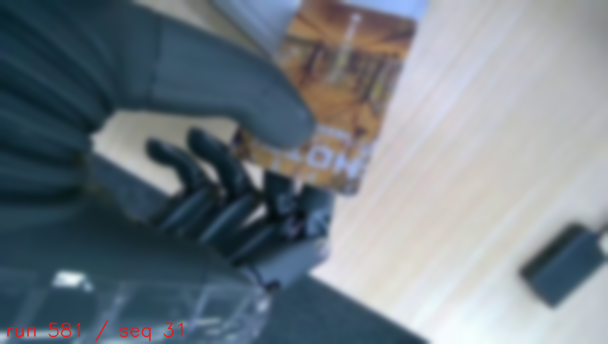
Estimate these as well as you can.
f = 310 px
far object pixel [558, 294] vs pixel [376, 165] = pixel [558, 294]
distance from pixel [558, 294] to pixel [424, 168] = 7.4 inches
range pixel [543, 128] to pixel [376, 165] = 5.6 inches
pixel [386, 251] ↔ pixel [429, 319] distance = 3.5 inches
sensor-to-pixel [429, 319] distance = 10.8 inches
